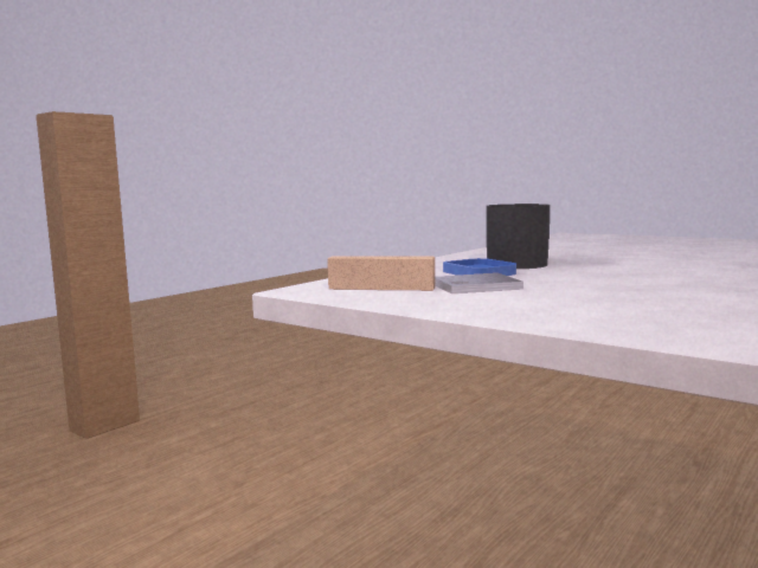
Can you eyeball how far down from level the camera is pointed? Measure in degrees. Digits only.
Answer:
9
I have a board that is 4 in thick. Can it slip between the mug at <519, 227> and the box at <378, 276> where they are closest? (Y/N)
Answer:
Y
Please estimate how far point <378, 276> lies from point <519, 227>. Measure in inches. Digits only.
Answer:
9
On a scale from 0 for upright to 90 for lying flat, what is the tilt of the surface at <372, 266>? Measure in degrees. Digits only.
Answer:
0
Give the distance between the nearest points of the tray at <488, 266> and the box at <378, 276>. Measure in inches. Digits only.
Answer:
3
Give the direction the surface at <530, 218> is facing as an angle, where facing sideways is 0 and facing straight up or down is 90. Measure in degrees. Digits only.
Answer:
0
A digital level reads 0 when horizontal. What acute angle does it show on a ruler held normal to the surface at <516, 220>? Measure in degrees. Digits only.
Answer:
0
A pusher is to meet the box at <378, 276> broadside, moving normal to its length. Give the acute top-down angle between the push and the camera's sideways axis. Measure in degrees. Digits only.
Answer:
78
